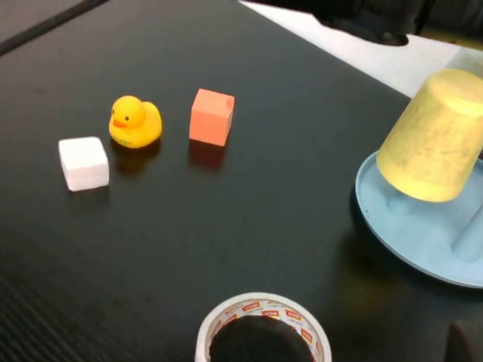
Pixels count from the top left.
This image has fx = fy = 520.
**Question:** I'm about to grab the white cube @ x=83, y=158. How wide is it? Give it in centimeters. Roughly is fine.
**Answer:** 3 cm

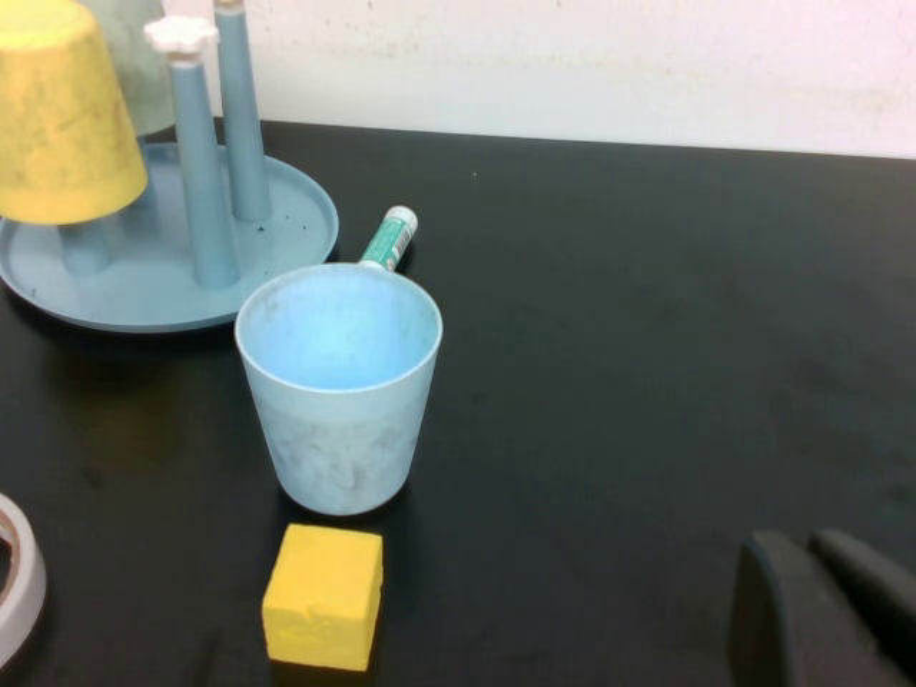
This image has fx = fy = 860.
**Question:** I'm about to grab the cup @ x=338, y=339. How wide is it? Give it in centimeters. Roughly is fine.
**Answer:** 7 cm

